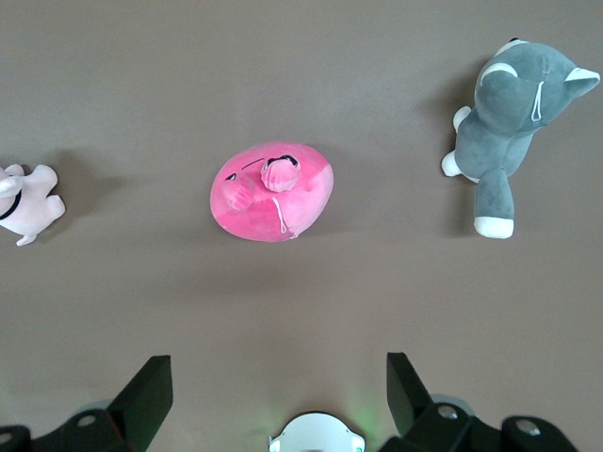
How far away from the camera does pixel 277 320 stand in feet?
2.246

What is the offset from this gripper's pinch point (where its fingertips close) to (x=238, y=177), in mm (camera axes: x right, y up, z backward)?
(-70, 122, -289)

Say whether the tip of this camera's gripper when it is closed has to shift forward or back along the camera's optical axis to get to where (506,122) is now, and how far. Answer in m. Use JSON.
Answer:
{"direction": "forward", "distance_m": 0.315}

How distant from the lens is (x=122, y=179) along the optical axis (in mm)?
640

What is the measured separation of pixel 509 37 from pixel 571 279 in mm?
429

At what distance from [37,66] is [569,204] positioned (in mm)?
930

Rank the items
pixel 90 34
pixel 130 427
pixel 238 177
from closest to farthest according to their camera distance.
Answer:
pixel 130 427, pixel 238 177, pixel 90 34

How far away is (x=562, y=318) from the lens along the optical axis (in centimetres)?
66.2

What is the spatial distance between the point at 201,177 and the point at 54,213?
0.263 metres

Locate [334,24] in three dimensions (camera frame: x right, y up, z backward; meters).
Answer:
(0.050, 0.323, -0.575)

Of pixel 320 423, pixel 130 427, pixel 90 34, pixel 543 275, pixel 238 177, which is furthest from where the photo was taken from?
pixel 320 423

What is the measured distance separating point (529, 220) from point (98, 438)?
0.696 meters

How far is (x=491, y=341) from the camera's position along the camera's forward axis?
67.7 centimetres

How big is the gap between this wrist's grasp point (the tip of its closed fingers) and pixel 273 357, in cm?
57.2

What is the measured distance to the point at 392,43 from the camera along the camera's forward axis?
578 millimetres

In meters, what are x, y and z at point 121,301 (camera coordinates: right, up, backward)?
(-0.347, -0.141, -0.689)

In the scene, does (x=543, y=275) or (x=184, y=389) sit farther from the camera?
(x=184, y=389)

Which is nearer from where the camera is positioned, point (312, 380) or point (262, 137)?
point (262, 137)

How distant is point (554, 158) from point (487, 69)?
0.253 metres

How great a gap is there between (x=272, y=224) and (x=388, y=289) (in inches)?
10.77

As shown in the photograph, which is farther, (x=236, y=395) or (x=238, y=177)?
(x=236, y=395)

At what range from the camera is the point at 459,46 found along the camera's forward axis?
57.4 centimetres

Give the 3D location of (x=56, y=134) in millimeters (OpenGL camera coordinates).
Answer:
(-430, 162, -627)

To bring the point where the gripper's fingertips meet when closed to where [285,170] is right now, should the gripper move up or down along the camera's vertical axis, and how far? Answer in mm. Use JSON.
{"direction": "up", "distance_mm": 128}

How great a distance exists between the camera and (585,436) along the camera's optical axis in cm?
71.0

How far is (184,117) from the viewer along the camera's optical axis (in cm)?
61.4

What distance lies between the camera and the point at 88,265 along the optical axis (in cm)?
67.6
